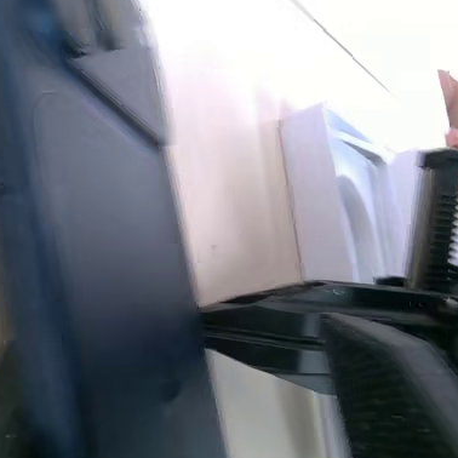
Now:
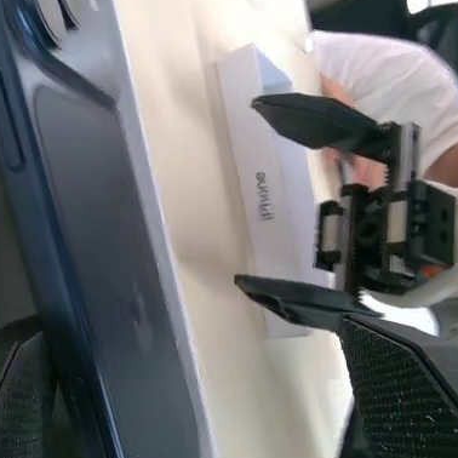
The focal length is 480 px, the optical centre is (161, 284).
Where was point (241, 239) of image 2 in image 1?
hidden
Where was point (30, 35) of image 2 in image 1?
moved
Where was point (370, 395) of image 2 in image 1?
on the gripper
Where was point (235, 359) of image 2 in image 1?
hidden
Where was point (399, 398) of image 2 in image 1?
on the gripper
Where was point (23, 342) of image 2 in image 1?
on the gripper
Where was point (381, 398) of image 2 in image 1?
on the gripper
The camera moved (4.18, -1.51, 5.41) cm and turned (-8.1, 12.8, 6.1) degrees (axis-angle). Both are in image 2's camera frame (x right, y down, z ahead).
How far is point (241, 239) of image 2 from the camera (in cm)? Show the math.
Same point in image 1: hidden, so can't triangulate
Estimated depth ≈ 31.2 cm
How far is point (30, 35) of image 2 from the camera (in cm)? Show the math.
Same point in image 1: it moved, so can't triangulate
Estimated depth ≈ 9.4 cm
